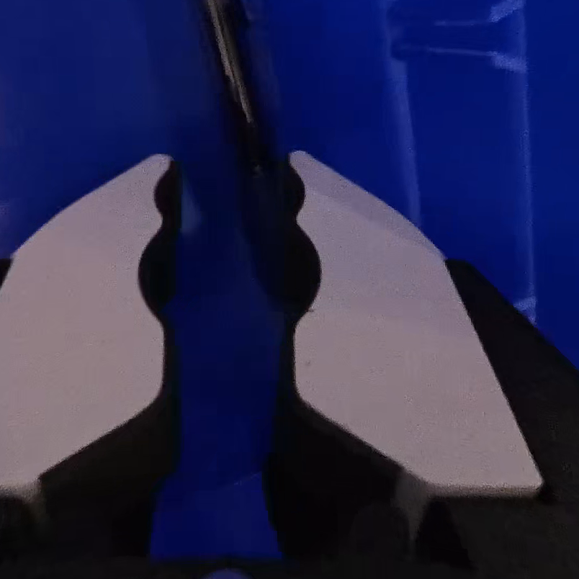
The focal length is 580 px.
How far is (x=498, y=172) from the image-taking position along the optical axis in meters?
0.091

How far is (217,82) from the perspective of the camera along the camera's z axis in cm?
13.8

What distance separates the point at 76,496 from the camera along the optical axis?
0.218ft

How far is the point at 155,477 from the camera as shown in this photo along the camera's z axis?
79 millimetres

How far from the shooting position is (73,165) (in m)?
0.133

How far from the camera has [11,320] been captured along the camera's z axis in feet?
0.263

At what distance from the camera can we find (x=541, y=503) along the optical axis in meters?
0.068
